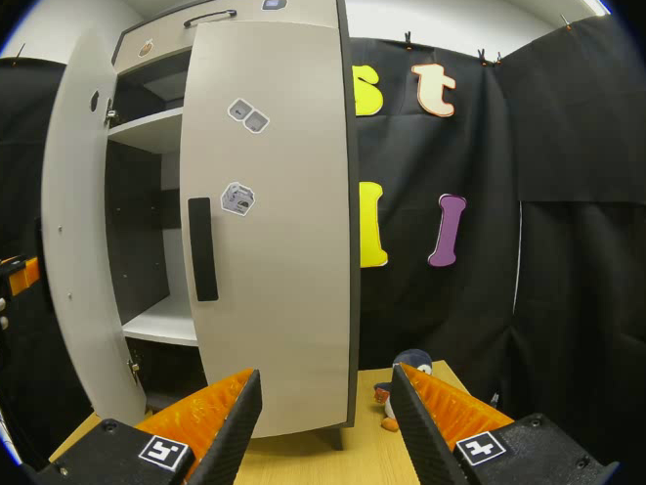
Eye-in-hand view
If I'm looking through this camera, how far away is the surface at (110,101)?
Maybe 42.5 cm.
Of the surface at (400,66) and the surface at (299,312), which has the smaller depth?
I'd say the surface at (299,312).
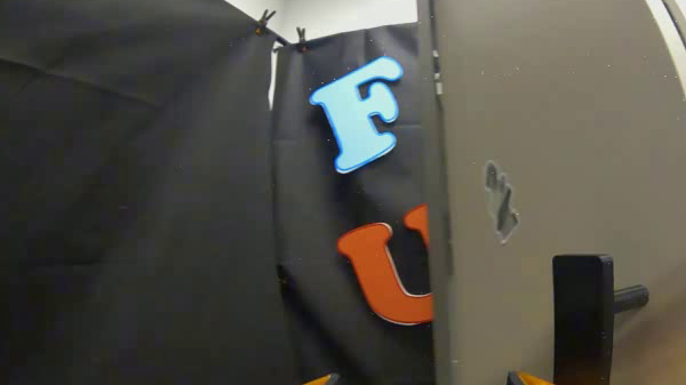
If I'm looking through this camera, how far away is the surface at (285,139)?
Maybe 107.8 cm.
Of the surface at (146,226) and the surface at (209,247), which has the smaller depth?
I'd say the surface at (146,226).
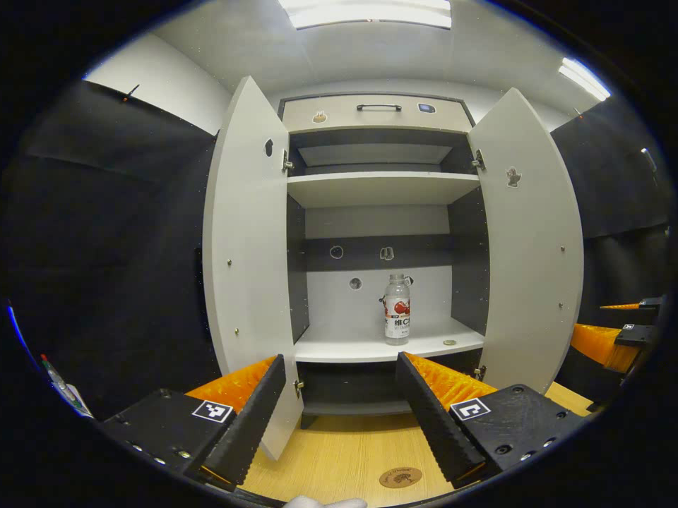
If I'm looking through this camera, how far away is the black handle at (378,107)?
Maybe 49.7 cm.
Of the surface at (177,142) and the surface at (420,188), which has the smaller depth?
I'd say the surface at (420,188).
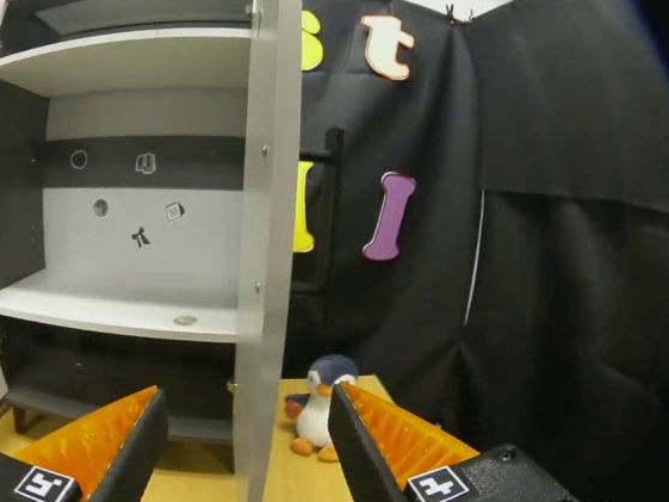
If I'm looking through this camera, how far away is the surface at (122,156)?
Maybe 55.7 cm.
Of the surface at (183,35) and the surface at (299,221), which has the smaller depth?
I'd say the surface at (183,35).
